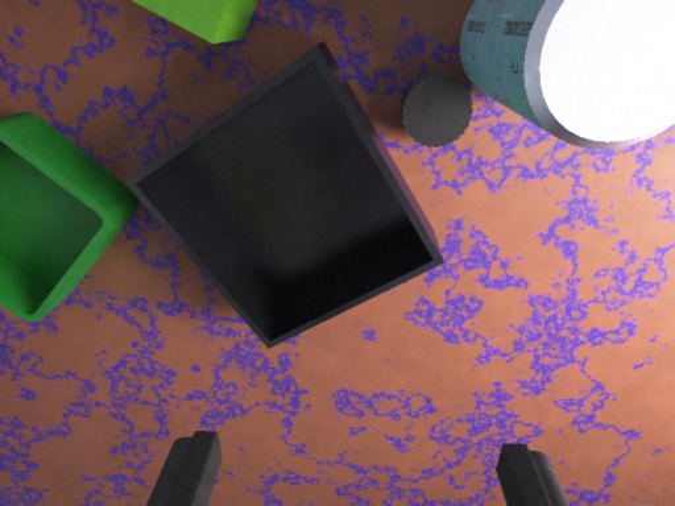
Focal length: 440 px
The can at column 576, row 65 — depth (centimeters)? About 14.7 cm from the camera.
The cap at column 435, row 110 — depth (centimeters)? About 25.2 cm from the camera.
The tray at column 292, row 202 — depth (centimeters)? About 30.2 cm from the camera.
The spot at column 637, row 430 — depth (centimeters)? About 38.8 cm from the camera.
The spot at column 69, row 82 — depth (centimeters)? About 27.6 cm from the camera.
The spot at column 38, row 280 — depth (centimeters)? About 34.3 cm from the camera.
